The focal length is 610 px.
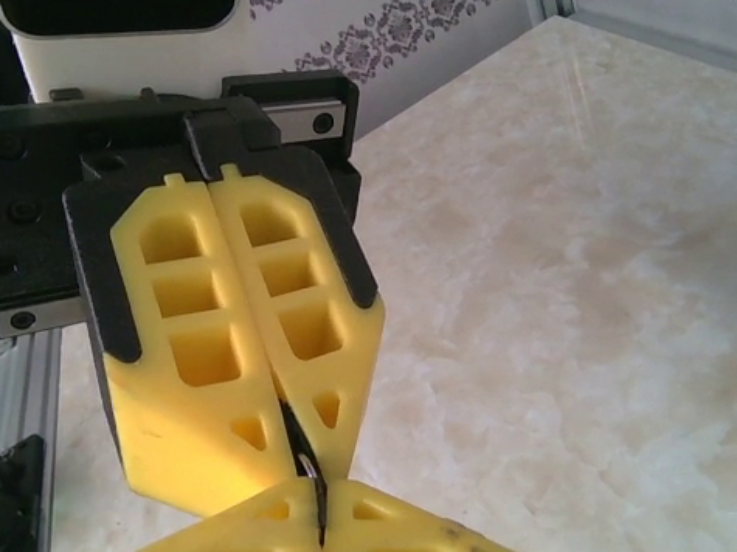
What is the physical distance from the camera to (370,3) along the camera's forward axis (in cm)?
70.6

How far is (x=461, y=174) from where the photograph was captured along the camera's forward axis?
603 millimetres

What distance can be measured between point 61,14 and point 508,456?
35.3 cm

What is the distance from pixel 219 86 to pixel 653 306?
0.363 m

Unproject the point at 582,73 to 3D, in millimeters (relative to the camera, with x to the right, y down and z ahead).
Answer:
(216, -205, 636)

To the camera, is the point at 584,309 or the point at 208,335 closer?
the point at 208,335

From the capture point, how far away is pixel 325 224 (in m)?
0.120

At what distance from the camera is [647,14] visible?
65.6 cm

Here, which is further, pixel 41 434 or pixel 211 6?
pixel 41 434

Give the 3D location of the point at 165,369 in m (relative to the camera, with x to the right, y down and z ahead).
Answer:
(-0.033, 0.015, 0.095)

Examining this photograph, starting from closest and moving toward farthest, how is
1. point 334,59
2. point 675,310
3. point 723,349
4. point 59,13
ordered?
point 59,13 < point 723,349 < point 675,310 < point 334,59

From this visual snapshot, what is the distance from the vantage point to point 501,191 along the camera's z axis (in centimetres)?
56.1

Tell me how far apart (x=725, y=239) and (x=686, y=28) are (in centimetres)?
29.4

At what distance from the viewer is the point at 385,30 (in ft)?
2.390

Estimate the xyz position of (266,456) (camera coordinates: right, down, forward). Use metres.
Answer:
(-0.016, 0.028, 0.094)

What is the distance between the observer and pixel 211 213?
0.113 metres

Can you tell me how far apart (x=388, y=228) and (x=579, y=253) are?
183 millimetres

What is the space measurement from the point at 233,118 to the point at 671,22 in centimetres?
64.0

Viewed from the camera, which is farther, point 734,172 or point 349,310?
point 734,172

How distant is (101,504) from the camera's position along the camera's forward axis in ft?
1.627

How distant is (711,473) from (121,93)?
34.5 cm

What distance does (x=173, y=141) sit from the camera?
13.0cm

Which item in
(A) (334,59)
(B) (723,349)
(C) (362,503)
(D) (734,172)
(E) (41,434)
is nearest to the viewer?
(C) (362,503)
